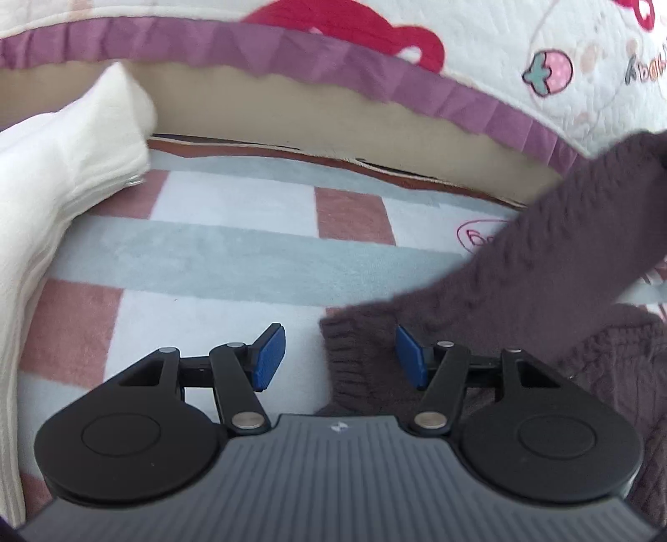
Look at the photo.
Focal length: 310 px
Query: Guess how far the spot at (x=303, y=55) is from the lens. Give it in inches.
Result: It's 8.4 in away.
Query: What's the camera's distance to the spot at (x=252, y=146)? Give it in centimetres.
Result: Around 28.3 cm.
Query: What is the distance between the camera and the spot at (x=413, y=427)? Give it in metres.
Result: I'd say 0.061 m.
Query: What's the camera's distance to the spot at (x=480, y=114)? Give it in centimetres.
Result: Depth: 28.1 cm.
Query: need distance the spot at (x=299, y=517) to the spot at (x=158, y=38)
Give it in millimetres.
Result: It comes to 290 mm.
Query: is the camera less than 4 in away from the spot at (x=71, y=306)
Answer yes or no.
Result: No
